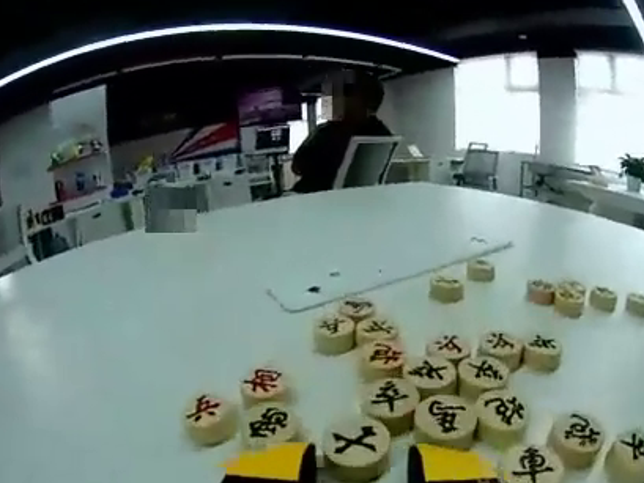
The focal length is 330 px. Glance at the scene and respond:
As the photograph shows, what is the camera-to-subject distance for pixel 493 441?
0.340ft

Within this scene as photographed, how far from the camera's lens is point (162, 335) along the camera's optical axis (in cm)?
22.2

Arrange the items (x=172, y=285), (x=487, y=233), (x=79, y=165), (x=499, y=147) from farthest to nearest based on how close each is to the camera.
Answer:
1. (x=499, y=147)
2. (x=79, y=165)
3. (x=487, y=233)
4. (x=172, y=285)

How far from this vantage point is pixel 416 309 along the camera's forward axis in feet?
0.76

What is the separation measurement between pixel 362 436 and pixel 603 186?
2.41 metres

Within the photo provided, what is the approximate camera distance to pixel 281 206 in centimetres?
70.8

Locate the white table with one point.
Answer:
(60, 408)

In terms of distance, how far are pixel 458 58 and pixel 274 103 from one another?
3.87m

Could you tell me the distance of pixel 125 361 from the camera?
19.1 centimetres

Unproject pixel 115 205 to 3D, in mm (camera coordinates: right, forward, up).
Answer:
(-1820, 2532, 388)

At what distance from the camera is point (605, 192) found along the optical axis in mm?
1481

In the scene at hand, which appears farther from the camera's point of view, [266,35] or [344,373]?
[266,35]

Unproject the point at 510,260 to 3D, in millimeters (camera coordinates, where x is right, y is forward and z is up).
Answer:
(201, 315, -15)

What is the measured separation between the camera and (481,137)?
188.02 inches

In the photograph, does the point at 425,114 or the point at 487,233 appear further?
the point at 425,114

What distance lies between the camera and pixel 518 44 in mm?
3762

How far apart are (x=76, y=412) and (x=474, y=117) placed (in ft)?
19.00

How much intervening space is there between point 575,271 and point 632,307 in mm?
93
